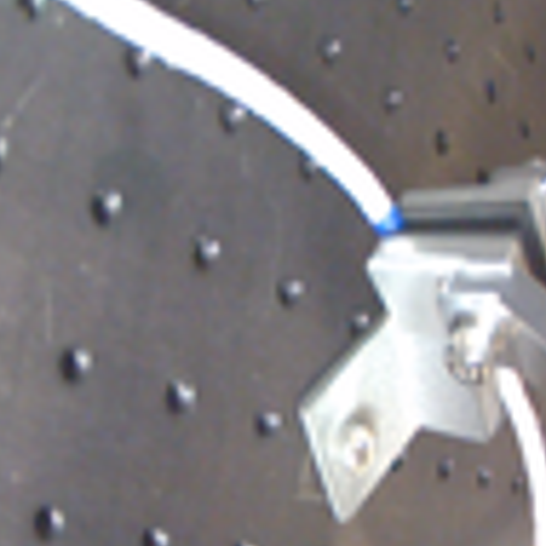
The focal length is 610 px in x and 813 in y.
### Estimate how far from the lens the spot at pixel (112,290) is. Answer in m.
0.12m

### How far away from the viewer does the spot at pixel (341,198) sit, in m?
0.16m

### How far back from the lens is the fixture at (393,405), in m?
0.17m

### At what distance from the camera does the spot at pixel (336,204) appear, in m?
0.16m

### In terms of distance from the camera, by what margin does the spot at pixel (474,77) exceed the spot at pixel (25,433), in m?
0.09m

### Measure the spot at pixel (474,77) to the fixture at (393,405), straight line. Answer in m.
0.09m

